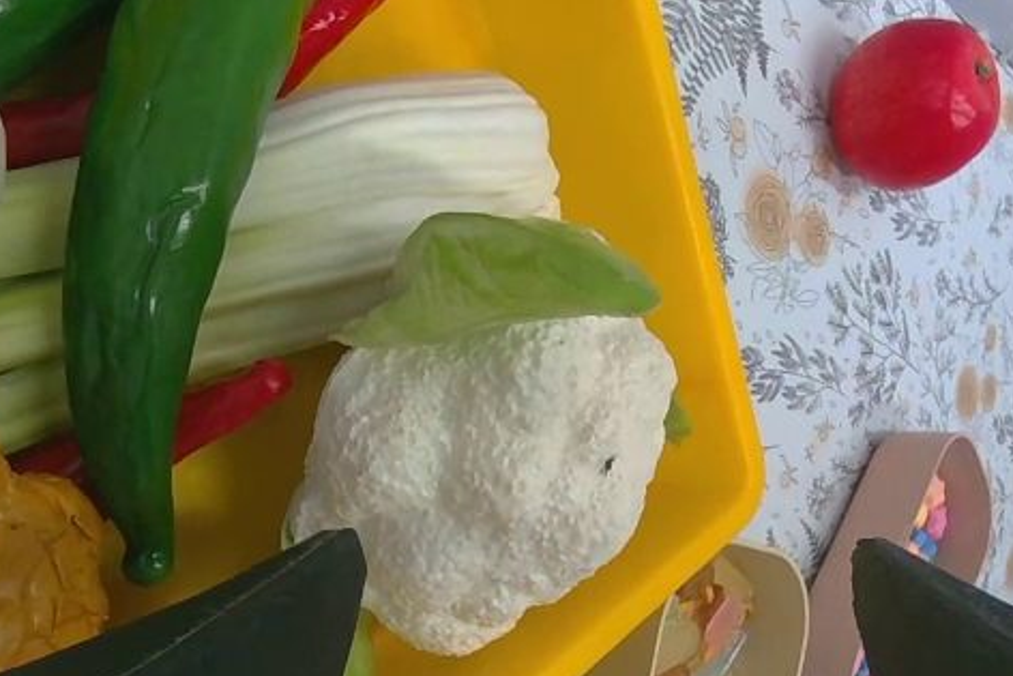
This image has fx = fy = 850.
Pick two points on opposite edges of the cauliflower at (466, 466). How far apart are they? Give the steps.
Physical size ≈ 8.0 cm
Endpoints: (316, 427), (641, 513)
Size in the image = √((641 − 316)² + (513 − 427)²) = 336 px
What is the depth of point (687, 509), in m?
0.285
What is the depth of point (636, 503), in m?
0.212
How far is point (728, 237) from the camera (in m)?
0.372
